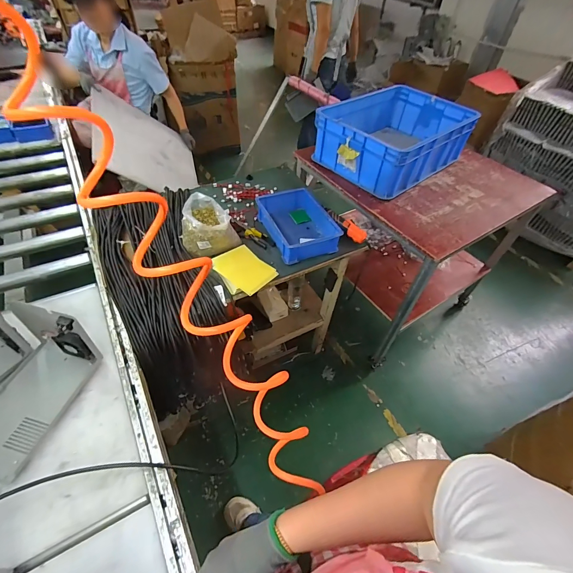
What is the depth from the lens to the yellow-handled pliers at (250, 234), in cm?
114.6
